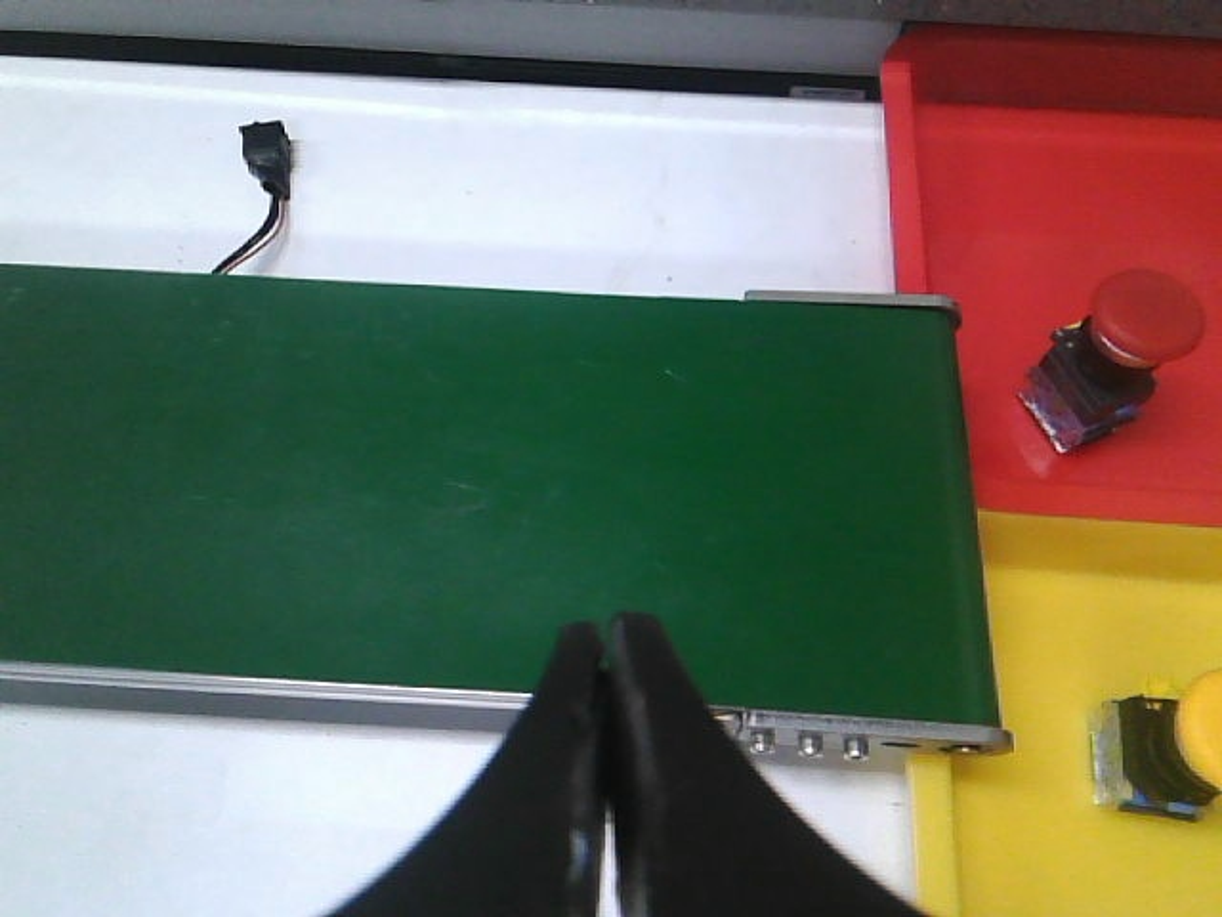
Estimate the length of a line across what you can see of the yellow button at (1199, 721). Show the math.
Actual size ≈ 2.9 cm
Edge pixels: (1199, 677), (1199, 776)
Size in pixels = 776 − 677 = 99 px
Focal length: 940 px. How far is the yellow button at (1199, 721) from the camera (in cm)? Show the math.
Distance = focal length × actual size ÷ size in pixels = 940 × 2.9 ÷ 99 = 27.5 cm
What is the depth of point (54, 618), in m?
0.301
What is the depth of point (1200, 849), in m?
0.324
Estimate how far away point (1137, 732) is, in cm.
31.5
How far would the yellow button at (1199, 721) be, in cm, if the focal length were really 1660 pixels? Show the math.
Distance = focal length × actual size ÷ size in pixels = 1660 × 2.9 ÷ 99 = 48.6 cm
